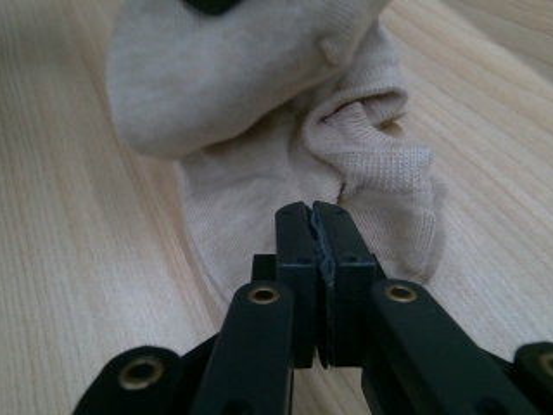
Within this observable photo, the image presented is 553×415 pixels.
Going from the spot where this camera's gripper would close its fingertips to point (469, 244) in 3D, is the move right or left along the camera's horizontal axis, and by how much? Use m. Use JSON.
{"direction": "right", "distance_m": 0.050}

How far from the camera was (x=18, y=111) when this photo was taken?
0.166 meters

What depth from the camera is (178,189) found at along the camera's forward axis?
12.9 cm

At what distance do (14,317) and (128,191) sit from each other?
0.054 metres

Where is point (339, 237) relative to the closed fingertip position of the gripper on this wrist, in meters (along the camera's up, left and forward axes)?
(0.000, -0.004, -0.038)

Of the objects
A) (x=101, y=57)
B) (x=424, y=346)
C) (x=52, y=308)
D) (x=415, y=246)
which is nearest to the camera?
(x=424, y=346)

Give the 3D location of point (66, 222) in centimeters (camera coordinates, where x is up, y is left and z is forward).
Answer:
(-0.5, 7.6, 13.4)

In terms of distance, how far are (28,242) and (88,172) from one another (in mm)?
33

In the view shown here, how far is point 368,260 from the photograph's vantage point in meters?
0.067

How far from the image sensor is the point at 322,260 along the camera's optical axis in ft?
0.245

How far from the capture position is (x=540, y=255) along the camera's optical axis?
0.362 ft

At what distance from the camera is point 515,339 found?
0.329ft

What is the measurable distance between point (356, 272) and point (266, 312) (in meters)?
0.018

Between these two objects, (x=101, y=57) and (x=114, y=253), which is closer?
(x=114, y=253)

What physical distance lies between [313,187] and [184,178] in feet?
0.145

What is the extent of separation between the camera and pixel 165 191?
0.136 meters

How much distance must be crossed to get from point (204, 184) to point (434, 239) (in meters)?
0.072

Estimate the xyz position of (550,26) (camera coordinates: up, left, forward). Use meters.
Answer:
(0.075, -0.113, 0.154)

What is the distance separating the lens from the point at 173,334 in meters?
0.111

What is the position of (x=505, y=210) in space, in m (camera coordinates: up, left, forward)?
(-0.001, -0.072, 0.118)

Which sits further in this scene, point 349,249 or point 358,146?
point 358,146

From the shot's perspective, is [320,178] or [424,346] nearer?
[424,346]

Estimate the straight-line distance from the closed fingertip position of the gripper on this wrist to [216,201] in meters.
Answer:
0.030

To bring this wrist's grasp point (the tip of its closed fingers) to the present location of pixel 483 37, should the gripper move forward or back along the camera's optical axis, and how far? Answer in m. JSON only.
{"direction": "forward", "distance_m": 0.043}

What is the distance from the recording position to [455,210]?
12.0cm

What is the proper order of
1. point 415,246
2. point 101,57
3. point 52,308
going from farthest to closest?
point 101,57 → point 52,308 → point 415,246
